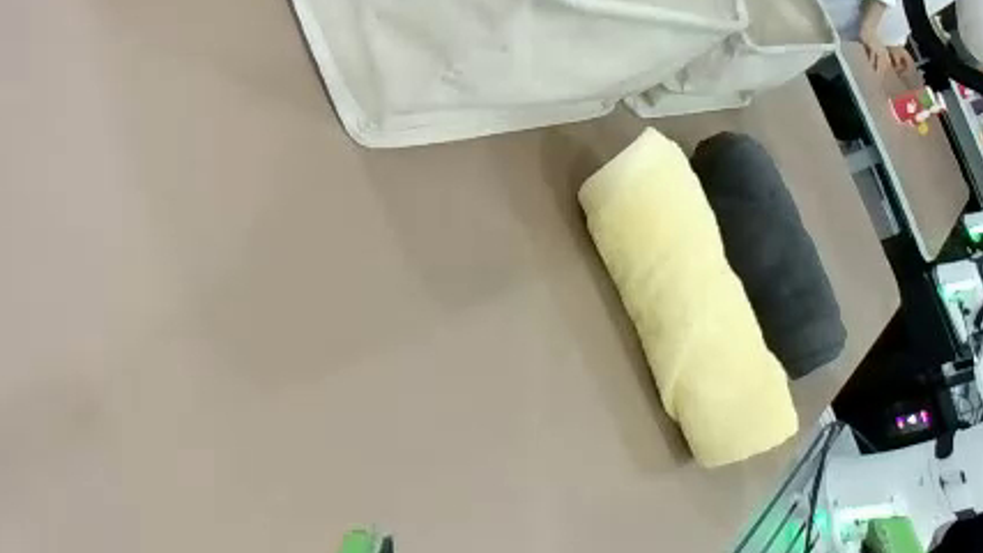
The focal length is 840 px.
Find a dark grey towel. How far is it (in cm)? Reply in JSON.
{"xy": [770, 245], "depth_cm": 66.2}
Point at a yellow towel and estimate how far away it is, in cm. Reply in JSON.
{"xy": [652, 226], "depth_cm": 52.9}
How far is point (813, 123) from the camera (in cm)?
108.5
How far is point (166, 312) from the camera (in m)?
0.299
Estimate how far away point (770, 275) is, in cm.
66.3
